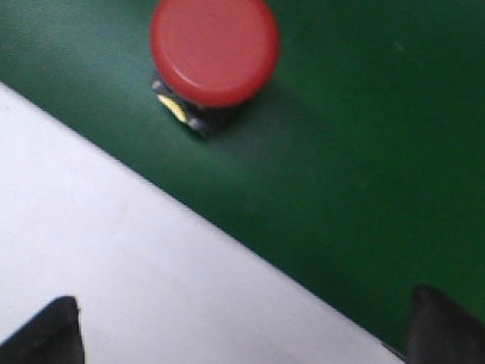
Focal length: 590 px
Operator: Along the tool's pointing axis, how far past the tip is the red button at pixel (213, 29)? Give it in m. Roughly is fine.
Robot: 0.10
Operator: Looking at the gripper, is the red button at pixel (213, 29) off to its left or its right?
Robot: left
